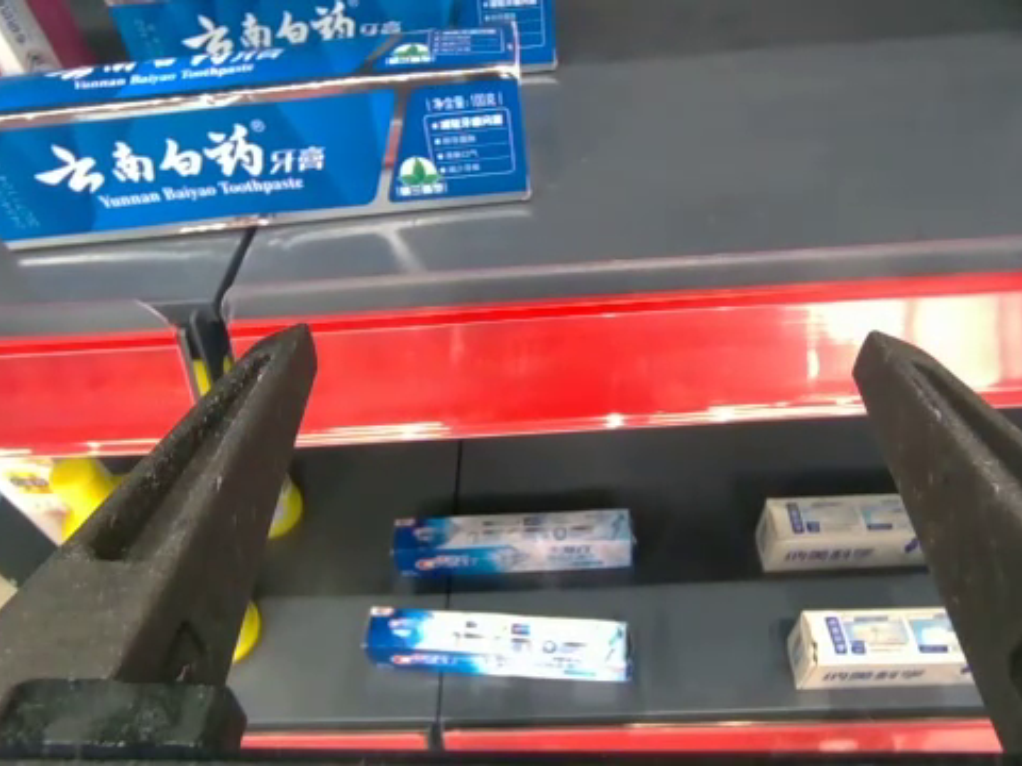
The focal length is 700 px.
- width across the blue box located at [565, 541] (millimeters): 48
